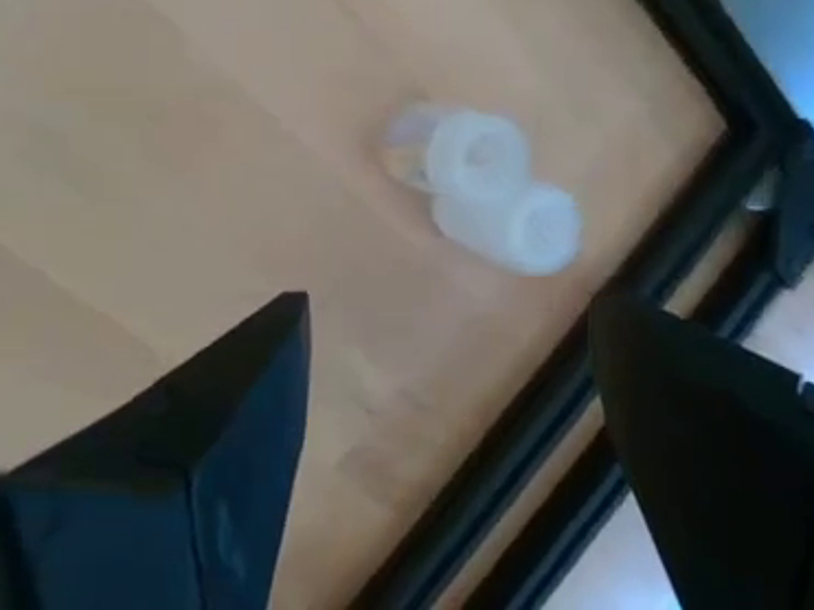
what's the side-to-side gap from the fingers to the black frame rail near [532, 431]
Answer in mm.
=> right 59 millimetres
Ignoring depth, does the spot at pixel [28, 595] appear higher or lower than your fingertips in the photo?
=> lower
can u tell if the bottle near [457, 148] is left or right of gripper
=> right
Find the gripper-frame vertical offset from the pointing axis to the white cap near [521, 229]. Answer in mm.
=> down 35 millimetres
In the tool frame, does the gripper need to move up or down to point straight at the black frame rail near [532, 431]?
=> down
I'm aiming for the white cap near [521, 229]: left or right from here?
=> right
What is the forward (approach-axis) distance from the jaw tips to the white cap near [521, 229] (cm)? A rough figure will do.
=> roughly 13 centimetres
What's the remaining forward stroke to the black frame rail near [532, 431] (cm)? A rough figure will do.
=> roughly 17 centimetres
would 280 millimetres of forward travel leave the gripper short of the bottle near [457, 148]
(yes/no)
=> no
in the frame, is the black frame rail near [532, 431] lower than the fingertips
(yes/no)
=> yes
